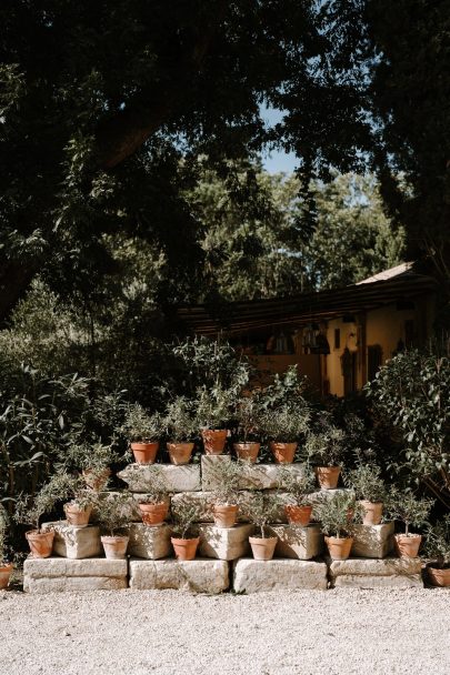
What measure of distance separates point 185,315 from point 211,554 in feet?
15.8

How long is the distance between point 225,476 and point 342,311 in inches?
287

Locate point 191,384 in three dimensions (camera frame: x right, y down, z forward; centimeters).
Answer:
(-30, 43, 638)

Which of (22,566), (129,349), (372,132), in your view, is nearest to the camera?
(22,566)

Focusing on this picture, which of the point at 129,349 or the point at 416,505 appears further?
the point at 129,349

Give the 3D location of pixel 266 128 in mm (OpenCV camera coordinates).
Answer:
(542, -2764, 9234)

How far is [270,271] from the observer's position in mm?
21359

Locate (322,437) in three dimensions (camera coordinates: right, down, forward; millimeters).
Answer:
(822, 846, 5887)

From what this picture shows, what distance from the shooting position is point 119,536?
220 inches

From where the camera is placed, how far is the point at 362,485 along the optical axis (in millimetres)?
5664

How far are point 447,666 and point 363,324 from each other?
10.5 meters

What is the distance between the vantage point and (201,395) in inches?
237

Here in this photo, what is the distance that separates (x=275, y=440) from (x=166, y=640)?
2.02m

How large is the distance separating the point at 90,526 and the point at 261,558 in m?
1.40

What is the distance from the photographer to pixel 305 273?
2248 cm

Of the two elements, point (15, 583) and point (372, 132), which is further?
point (372, 132)

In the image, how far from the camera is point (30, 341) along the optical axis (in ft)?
46.3

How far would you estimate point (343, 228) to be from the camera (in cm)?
2333

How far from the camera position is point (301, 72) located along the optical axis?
9125mm

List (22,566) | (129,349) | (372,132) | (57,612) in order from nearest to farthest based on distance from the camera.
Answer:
1. (57,612)
2. (22,566)
3. (372,132)
4. (129,349)

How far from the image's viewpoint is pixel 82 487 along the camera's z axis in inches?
229

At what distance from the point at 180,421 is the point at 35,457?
124 centimetres
